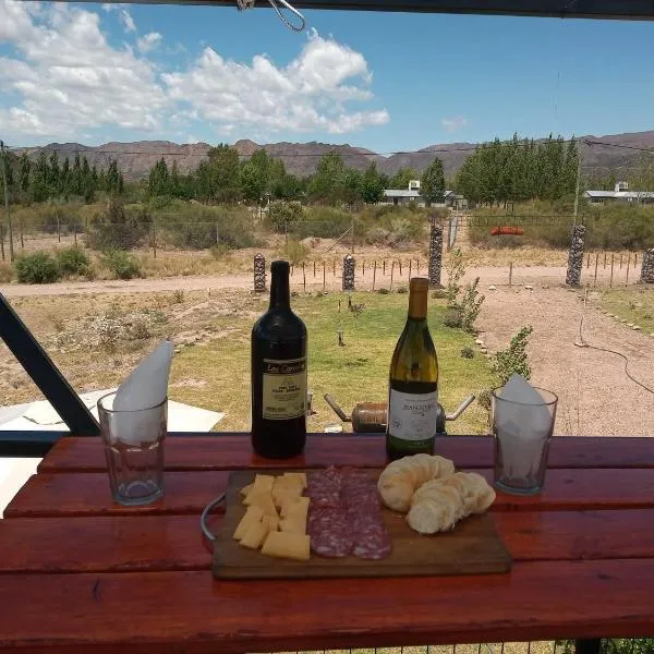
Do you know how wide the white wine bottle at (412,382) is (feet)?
0.2
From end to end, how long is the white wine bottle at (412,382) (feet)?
0.9
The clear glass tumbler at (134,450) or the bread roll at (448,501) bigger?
clear glass tumbler
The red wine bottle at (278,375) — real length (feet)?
1.0
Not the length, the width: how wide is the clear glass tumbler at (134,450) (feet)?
0.3
